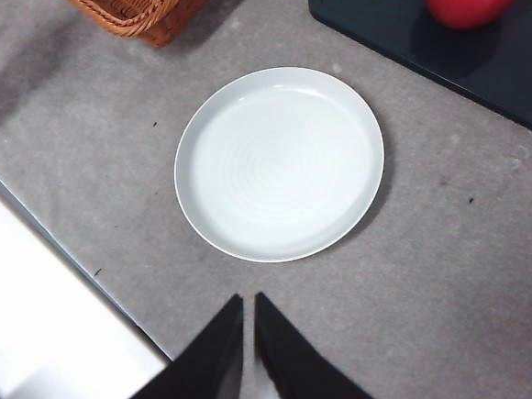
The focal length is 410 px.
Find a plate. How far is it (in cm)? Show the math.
Pixel: (278, 164)
Endpoints: (174, 164), (383, 164)
Size in the image = 383 − 174 = 209 px
Real size ≈ 18.6 cm
Depth = focal length × real size ÷ size in the image = 410 × 18.6 ÷ 209 = 36.5 cm
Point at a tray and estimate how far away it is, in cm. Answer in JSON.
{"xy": [404, 36], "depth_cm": 38.4}
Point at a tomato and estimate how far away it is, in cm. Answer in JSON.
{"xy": [469, 4], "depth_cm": 32.9}
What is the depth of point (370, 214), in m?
0.35
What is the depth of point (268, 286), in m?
0.35
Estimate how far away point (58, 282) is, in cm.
39.7
